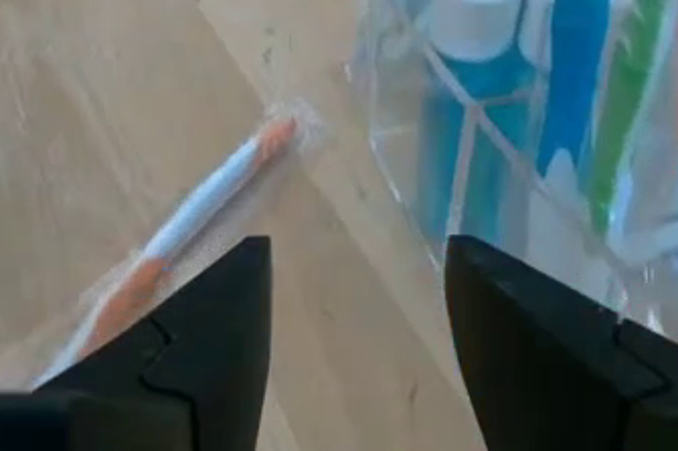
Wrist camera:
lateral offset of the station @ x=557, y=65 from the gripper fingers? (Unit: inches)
1.9 in right
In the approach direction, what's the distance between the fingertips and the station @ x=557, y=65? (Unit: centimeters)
around 4.8 cm
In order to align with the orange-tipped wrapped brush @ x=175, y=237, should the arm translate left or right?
left
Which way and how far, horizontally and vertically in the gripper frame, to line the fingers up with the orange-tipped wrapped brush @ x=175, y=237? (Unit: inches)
2.0 in left, then 2.0 in down
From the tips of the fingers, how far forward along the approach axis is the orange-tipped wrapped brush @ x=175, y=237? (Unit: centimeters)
around 10.1 cm
